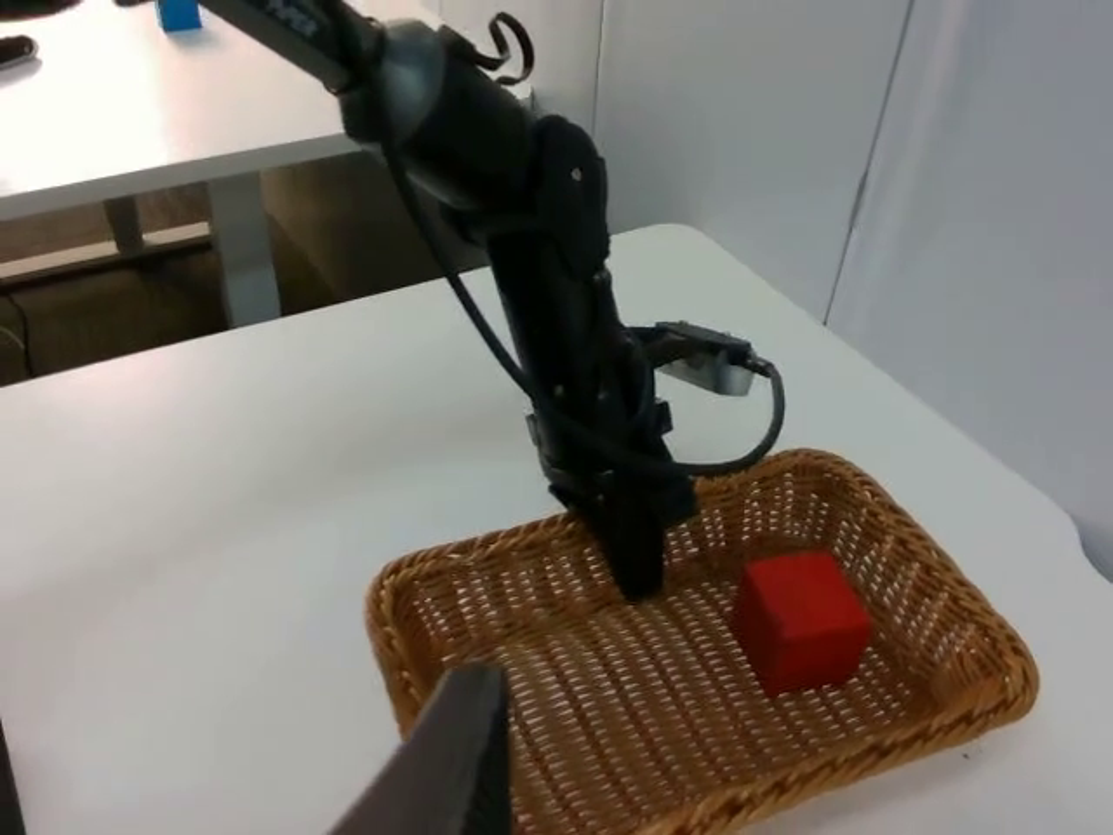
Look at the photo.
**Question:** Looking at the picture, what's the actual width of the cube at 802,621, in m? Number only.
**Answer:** 0.075

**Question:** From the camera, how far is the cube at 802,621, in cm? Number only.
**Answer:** 57.9

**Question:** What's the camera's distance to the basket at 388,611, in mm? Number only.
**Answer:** 561

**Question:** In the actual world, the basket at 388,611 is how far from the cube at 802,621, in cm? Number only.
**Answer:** 22.4

